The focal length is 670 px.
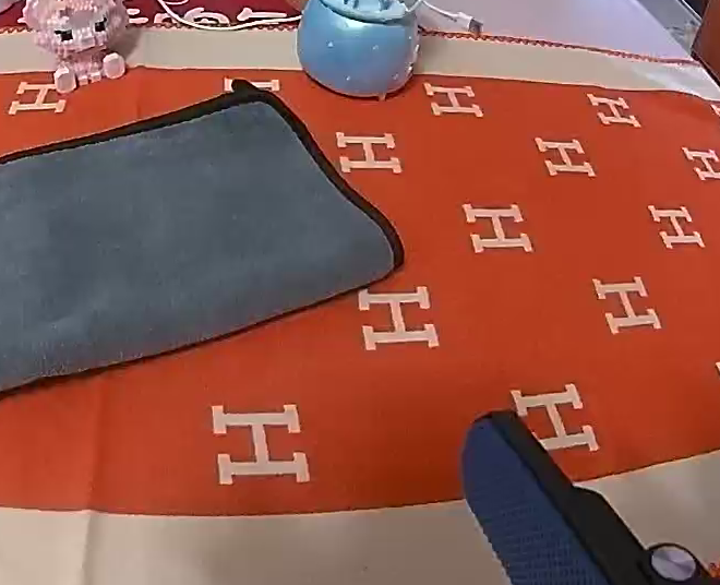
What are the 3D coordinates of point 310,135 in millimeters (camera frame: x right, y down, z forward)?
(-33, -110, 465)

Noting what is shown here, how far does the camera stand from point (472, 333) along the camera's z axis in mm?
414

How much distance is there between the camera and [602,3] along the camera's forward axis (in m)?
0.77

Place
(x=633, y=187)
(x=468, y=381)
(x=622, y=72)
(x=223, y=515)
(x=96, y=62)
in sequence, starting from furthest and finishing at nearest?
(x=622, y=72)
(x=633, y=187)
(x=96, y=62)
(x=468, y=381)
(x=223, y=515)

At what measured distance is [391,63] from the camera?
513 millimetres

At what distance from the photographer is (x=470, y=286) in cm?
43.6

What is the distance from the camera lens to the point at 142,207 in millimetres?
406

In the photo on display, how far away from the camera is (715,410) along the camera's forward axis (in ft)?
1.35

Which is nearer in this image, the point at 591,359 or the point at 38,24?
the point at 591,359

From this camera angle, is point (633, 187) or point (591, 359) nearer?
point (591, 359)

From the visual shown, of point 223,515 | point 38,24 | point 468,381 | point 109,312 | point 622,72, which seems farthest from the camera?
point 622,72

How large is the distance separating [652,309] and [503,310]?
0.12 meters

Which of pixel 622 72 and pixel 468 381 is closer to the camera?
pixel 468 381

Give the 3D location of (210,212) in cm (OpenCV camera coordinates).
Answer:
(-9.4, -5.0, 41.3)

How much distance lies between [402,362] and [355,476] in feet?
0.25

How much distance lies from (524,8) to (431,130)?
0.958ft

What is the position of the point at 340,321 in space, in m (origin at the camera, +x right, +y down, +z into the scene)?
(-0.011, 0.017, 0.400)

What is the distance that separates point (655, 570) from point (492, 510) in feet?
0.12

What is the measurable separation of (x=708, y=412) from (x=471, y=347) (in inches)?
7.10

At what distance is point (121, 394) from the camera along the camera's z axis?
13.42 inches

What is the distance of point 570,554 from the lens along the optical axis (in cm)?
8.8

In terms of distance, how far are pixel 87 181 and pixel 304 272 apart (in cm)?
15.8

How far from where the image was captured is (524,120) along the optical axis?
0.56 meters
